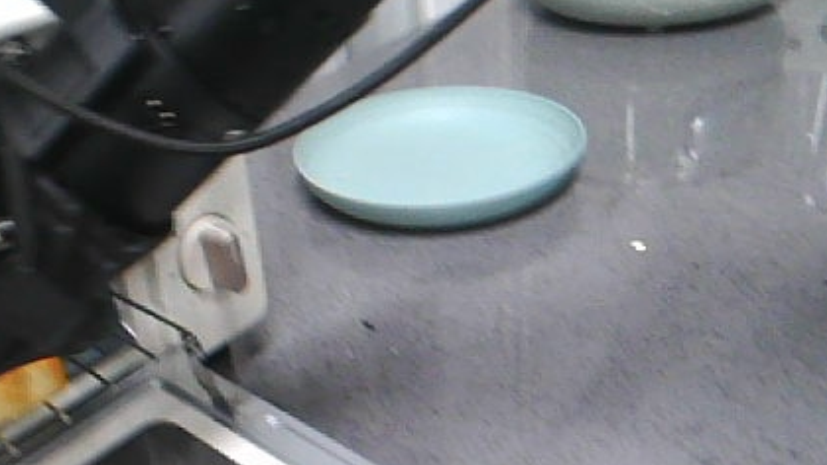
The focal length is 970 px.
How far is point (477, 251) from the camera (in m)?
0.573
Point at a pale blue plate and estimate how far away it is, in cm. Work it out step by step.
Location: (445, 156)
Opposite edges: (294, 157), (581, 157)
Span in pixels = 581 - 294 = 287 px
Actual span ~ 19.4 cm
Distance from the camera = focal length * actual span / span in pixels = 970 * 19.4 / 287 = 65.6 cm
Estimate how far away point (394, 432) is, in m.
0.450
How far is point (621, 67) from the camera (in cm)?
76.1
